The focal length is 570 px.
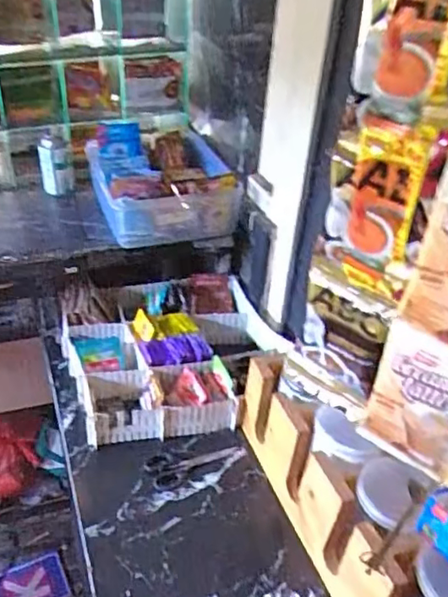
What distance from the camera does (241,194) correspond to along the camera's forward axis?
107.5 cm

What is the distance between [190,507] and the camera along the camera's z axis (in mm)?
811

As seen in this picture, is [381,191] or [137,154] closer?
[381,191]

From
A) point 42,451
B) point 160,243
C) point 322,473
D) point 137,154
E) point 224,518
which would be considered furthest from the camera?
point 42,451

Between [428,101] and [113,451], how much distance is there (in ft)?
2.289

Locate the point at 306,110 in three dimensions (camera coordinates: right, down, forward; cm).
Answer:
(12.9, -29.9, 97.4)

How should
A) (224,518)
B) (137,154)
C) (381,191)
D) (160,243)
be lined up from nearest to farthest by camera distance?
(381,191) → (224,518) → (160,243) → (137,154)

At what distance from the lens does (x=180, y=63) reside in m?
1.250

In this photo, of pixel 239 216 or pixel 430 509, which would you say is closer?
pixel 430 509

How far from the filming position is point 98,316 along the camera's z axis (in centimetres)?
103.3

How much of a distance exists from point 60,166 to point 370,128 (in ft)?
3.025

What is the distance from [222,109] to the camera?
1.213 metres

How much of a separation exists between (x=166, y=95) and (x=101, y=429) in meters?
0.735

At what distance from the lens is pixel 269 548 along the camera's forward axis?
764 millimetres

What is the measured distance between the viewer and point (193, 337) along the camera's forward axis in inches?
39.18

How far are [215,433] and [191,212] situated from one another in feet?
1.304

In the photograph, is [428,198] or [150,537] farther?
[150,537]

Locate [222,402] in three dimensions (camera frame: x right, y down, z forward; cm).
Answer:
(-0.3, 16.5, 90.1)

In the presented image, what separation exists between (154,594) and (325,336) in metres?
0.424

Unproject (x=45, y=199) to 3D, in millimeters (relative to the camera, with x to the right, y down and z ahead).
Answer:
(-384, -212, 1225)

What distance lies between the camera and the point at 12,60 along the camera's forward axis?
1161mm

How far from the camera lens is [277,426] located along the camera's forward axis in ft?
2.726

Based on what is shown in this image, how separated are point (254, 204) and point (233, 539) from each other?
1.929ft
